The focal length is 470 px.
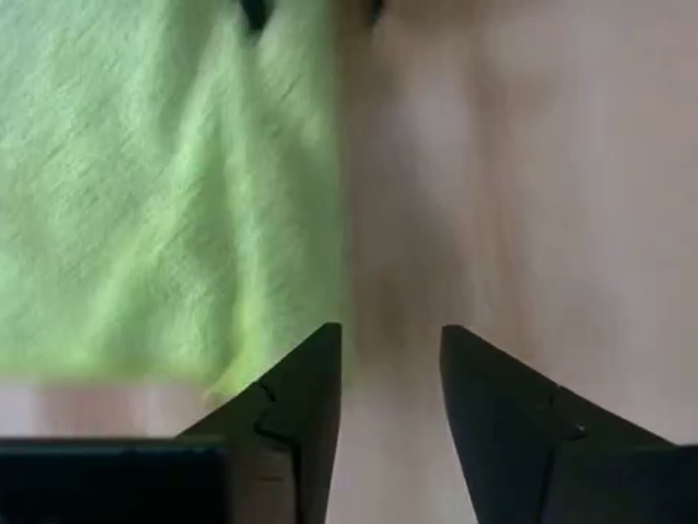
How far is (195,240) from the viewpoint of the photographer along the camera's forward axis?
15.6cm

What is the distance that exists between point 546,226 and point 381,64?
0.247 feet

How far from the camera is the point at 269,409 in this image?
0.216 feet

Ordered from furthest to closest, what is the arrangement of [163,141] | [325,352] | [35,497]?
[163,141] > [325,352] > [35,497]

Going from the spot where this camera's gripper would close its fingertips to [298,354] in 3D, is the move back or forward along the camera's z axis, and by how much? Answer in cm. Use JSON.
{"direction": "back", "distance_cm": 2.3}

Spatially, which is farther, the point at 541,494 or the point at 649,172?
the point at 649,172

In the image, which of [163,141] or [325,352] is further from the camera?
[163,141]

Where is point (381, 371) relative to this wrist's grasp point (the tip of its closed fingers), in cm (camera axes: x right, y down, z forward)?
(-0.1, 1.6, 4.6)

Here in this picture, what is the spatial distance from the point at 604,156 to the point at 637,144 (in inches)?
0.41

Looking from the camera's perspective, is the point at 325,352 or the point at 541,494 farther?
the point at 325,352

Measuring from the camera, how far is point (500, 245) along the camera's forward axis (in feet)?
0.490

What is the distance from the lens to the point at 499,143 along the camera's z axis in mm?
150

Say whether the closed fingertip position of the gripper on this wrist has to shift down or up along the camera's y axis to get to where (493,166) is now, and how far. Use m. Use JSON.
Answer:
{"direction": "up", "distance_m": 0.051}

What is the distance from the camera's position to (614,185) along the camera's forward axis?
144 mm

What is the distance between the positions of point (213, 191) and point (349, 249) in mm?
49

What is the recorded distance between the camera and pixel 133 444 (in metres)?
0.036

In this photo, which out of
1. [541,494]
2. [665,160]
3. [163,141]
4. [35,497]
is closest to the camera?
[35,497]

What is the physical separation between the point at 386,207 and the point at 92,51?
0.118 m

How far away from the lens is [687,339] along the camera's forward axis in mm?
140

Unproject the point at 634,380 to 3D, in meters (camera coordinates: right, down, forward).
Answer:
(0.088, 0.037, 0.142)

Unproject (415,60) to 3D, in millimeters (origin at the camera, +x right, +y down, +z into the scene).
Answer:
(22, -66, 155)

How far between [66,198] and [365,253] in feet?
0.362

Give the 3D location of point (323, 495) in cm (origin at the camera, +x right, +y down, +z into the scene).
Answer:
(-0.4, 4.1, 8.3)

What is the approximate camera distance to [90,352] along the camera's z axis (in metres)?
0.168

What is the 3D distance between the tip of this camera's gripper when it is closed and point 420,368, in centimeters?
4.8

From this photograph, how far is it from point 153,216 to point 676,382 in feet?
0.578

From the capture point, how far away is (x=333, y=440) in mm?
92
